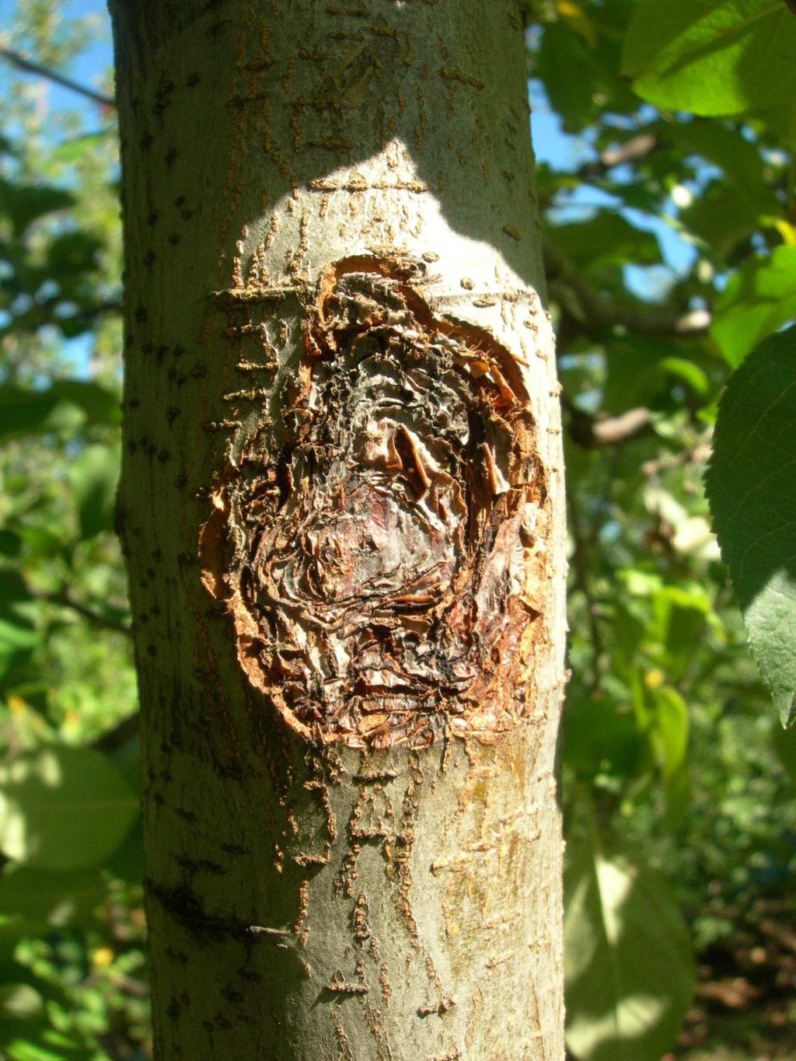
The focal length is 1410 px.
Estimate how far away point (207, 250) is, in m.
0.415
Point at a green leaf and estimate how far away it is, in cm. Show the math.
Position in the image: (606, 241)
Opposite edges: (549, 235), (659, 247)
Apparent size = sqrt((659 - 549)**2 + (247 - 235)**2) = 111 px
Real size ~ 5.4 cm
Depth = focal length * real size / apparent size = 1410 * 5.4 / 111 = 68.6 cm
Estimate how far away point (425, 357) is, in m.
0.410
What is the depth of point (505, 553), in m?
0.414
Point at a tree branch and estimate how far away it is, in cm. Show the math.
Position in the image: (616, 312)
Opposite edges: (546, 273), (703, 333)
Apparent size = sqrt((703 - 546)**2 + (333 - 273)**2) = 168 px
Real size ~ 8.1 cm
Depth = focal length * real size / apparent size = 1410 * 8.1 / 168 = 68.0 cm
